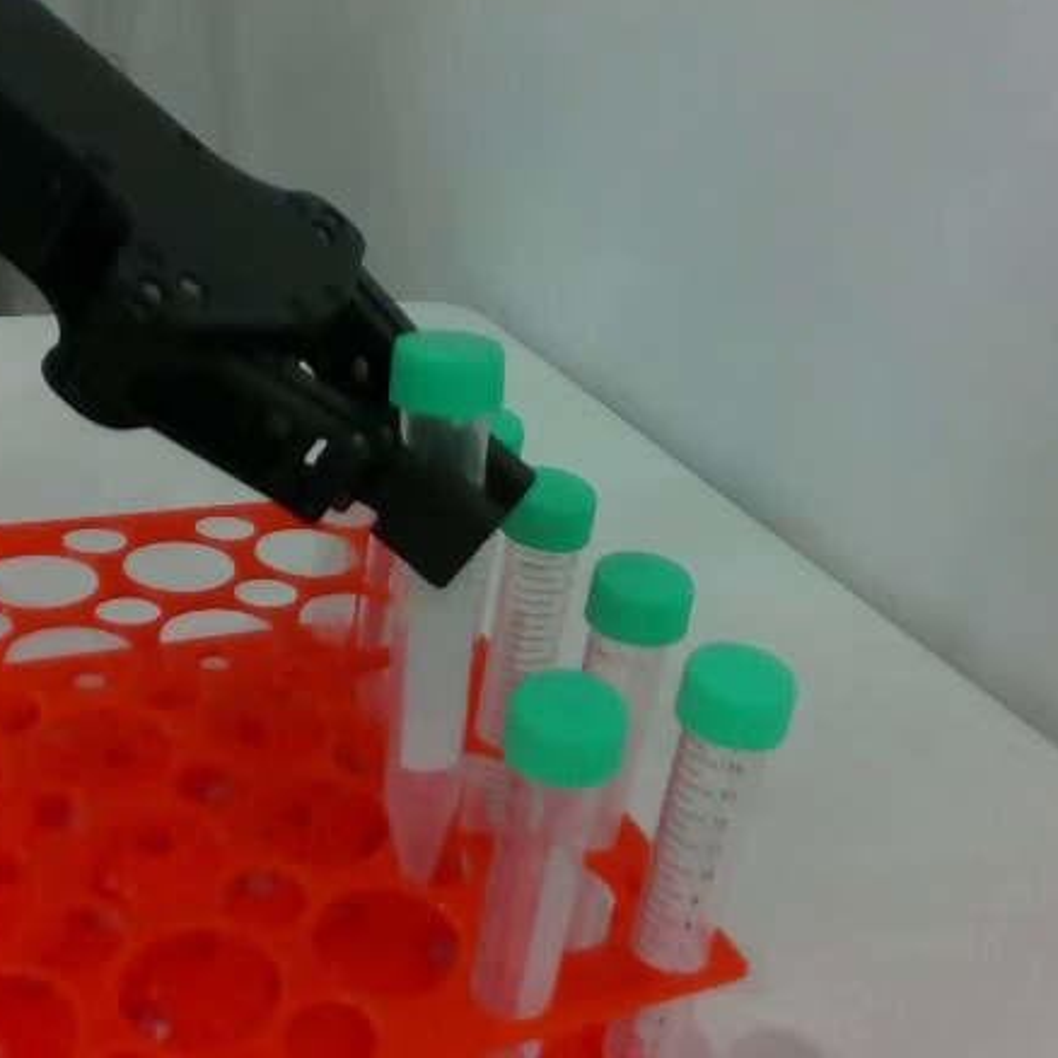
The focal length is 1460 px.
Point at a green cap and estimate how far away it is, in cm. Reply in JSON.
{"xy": [566, 730], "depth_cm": 23.0}
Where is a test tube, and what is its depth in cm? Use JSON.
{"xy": [737, 689], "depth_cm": 25.2}
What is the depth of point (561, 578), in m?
0.314
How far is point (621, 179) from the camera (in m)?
0.633
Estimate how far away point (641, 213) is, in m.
0.625
